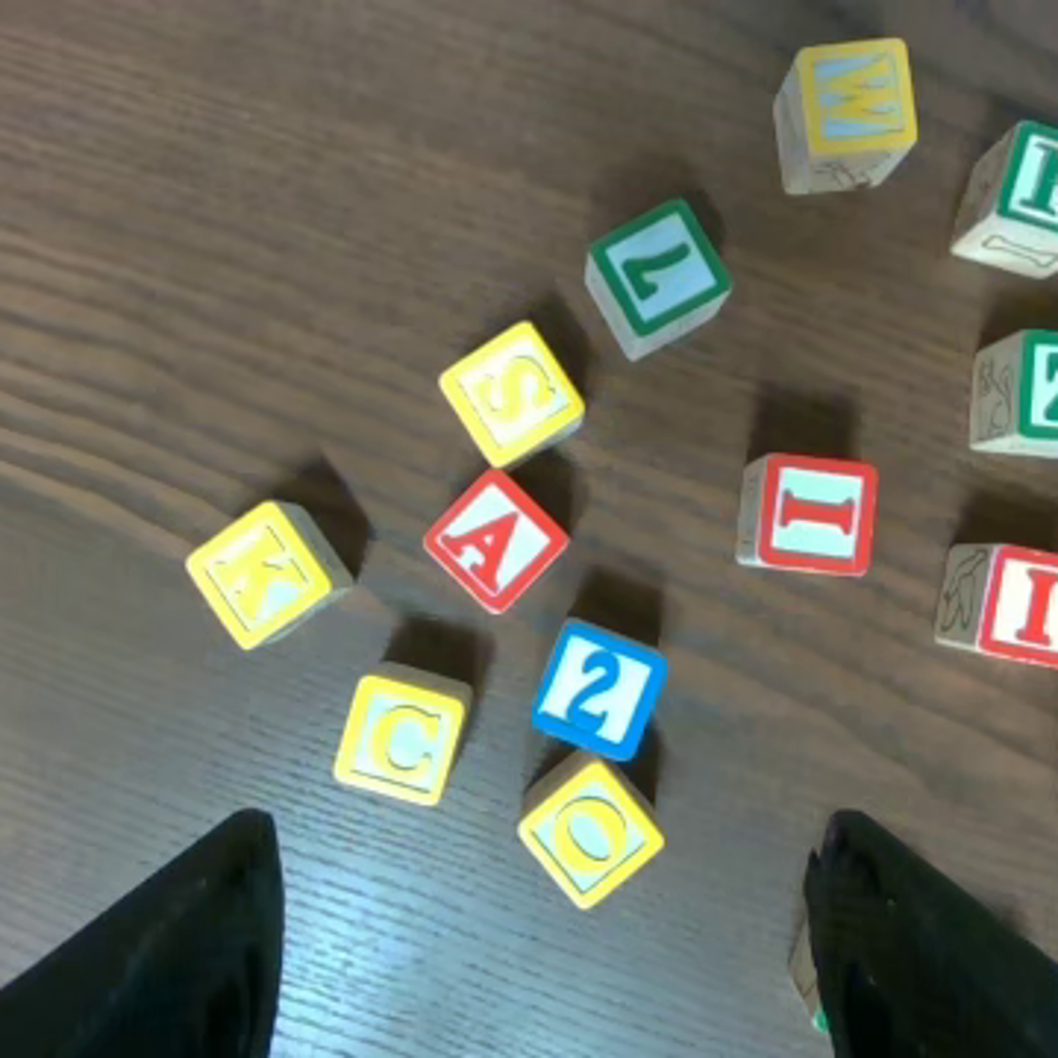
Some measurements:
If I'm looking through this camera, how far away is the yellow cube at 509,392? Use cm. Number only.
25.8
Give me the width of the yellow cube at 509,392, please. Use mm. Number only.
30
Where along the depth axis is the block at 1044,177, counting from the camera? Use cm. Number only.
25.7
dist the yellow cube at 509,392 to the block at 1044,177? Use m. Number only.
0.157
